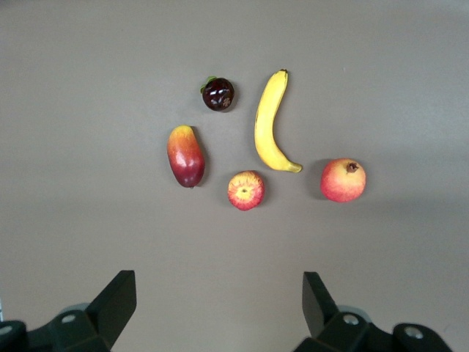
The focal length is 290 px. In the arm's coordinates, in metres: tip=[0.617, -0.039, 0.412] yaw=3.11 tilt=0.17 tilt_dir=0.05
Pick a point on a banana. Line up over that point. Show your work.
Banana: at (269, 152)
Where the gripper would land: (266, 188)
Error right in the picture ≈ 0.009 m
Error up in the picture ≈ 0.073 m
Picture right, in the arm's axes = (cos(yaw), sin(yaw)) = (cos(3.11), sin(3.11)) = (-1.000, 0.032)
Picture up, in the arm's axes = (-sin(yaw), cos(yaw)) = (-0.032, -1.000)
Move = error right * picture right + error up * picture up = 0.009 * (-1.000, 0.032) + 0.073 * (-0.032, -1.000) = (-0.011, -0.073) m
New position = tip + move = (0.617, -0.039) + (-0.011, -0.073) = (0.606, -0.112) m
Length of the move = sqrt((-0.011)^2 + (-0.073)^2) = 0.074 m
Lined up before the move (within 0.02 m)? 0.074 >= 0.02, so no
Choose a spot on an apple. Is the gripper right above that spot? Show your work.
Apple: at (344, 176)
Where the gripper would land: (266, 188)
Error right in the picture ≈ 0.136 m
Error up in the picture ≈ 0.031 m
Picture right, in the arm's axes = (cos(yaw), sin(yaw)) = (cos(3.11), sin(3.11)) = (-1.000, 0.032)
Picture up, in the arm's axes = (-sin(yaw), cos(yaw)) = (-0.032, -1.000)
Move = error right * picture right + error up * picture up = 0.136 * (-1.000, 0.032) + 0.031 * (-0.032, -1.000) = (-0.137, -0.027) m
New position = tip + move = (0.617, -0.039) + (-0.137, -0.027) = (0.480, -0.066) m
Length of the move = sqrt((-0.137)^2 + (-0.027)^2) = 0.140 m
Lined up (within 0.02 m)? 0.140 >= 0.02, so no
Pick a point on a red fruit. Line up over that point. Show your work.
Red fruit: at (185, 153)
Where the gripper would land: (266, 188)
Error right in the picture ≈ -0.149 m
Error up in the picture ≈ 0.073 m
Picture right, in the arm's axes = (cos(yaw), sin(yaw)) = (cos(3.11), sin(3.11)) = (-1.000, 0.032)
Picture up, in the arm's axes = (-sin(yaw), cos(yaw)) = (-0.032, -1.000)
Move = error right * picture right + error up * picture up = -0.149 * (-1.000, 0.032) + 0.073 * (-0.032, -1.000) = (0.147, -0.078) m
New position = tip + move = (0.617, -0.039) + (0.147, -0.078) = (0.764, -0.117) m
Length of the move = sqrt(0.147^2 + (-0.078)^2) = 0.166 m
Lined up before the move (within 0.02 m)? 0.166 >= 0.02, so no
